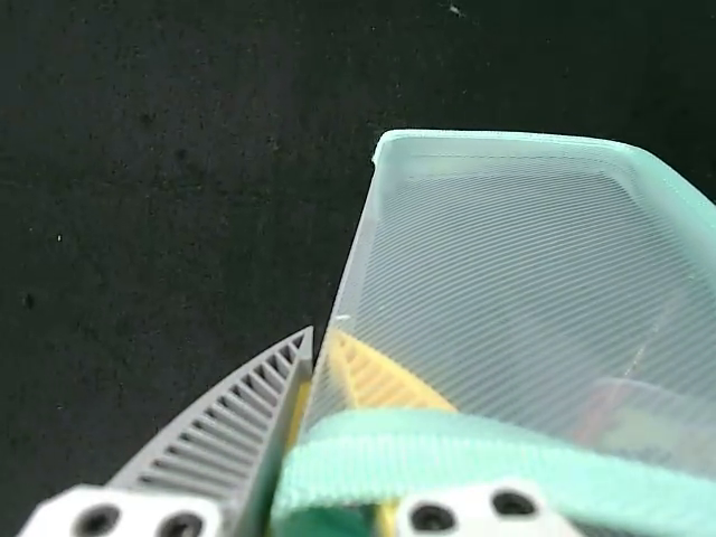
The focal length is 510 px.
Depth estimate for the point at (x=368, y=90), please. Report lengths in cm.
23.7 centimetres.
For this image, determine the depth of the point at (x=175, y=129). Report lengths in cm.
24.3 centimetres.
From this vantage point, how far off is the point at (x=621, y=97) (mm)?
229 millimetres.
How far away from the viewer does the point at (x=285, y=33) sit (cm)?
24.1 centimetres.
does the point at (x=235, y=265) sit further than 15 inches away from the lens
No.
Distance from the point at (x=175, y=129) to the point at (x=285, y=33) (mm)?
69 millimetres.
